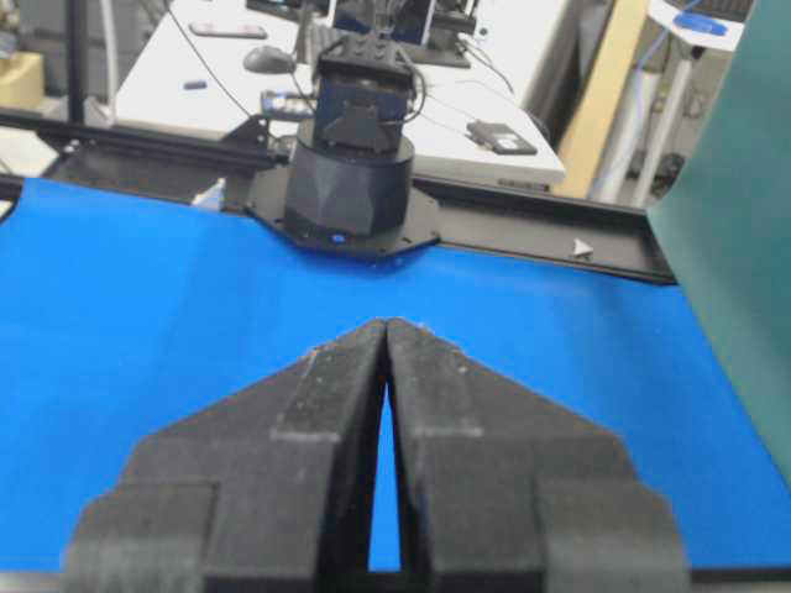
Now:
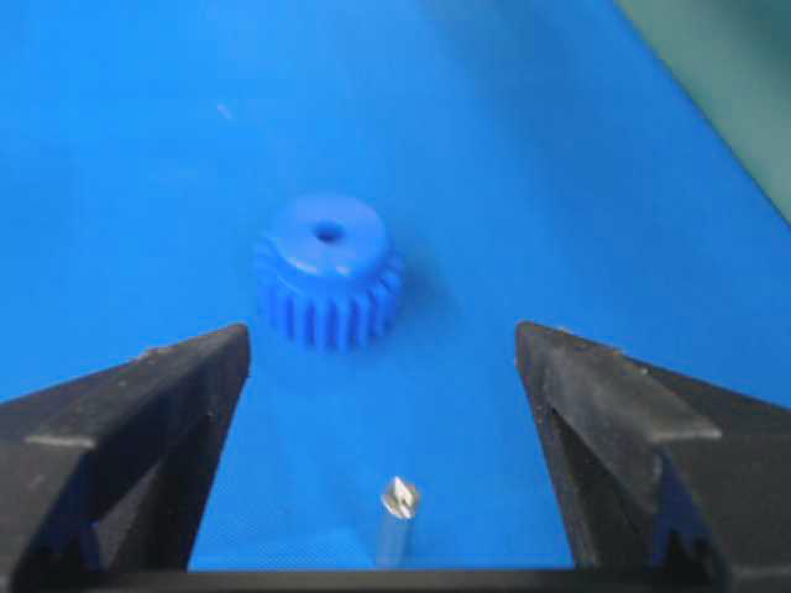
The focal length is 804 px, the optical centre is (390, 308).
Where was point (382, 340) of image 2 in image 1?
out of view
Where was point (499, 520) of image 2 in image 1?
out of view
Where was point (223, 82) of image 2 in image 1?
hidden
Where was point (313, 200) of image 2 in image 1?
hidden
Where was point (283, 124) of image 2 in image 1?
hidden
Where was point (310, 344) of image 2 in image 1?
out of view
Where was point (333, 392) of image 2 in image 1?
out of view
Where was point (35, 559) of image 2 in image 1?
on the gripper
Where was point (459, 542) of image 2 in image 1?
out of view
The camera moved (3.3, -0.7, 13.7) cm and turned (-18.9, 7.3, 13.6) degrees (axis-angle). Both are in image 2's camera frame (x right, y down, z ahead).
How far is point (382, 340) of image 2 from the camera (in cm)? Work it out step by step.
In image 1: out of view, so can't triangulate
Depth ≈ 35.7 cm
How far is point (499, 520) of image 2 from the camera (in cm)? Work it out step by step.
In image 1: out of view, so can't triangulate
Depth ≈ 30.1 cm
